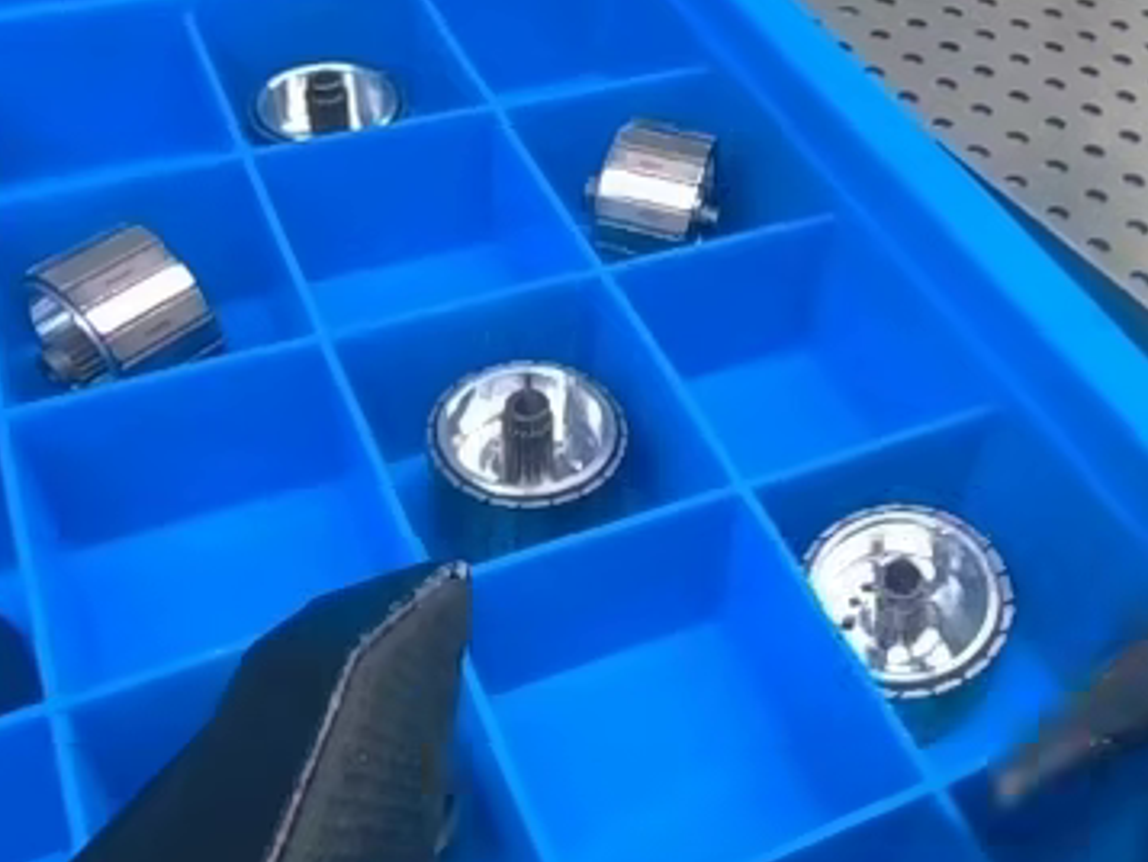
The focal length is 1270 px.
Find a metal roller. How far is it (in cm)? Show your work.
Pixel: (117, 310)
Opposite edges: (38, 329), (195, 282)
Size in the image = sqrt((195 - 38)^2 + (329 - 282)^2) = 164 px
Physical size: about 2.6 cm
Depth = focal length * physical size / size in the image = 1270 * 2.6 / 164 = 20.1 cm
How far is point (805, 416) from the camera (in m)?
0.24
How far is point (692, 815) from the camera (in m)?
0.19
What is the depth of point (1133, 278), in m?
0.33
